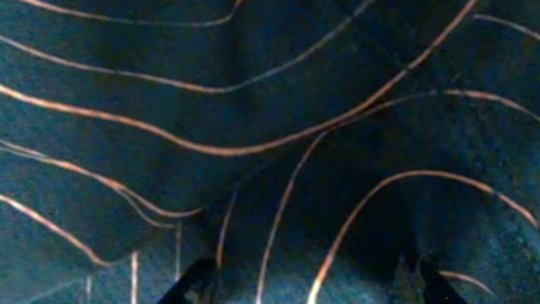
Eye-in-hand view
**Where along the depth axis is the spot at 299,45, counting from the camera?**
8.4 cm

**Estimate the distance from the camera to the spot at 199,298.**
8.2 cm

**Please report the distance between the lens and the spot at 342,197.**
9.2 cm

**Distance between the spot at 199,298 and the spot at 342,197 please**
2.8 cm

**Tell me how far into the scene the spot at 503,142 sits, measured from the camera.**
8.4 cm

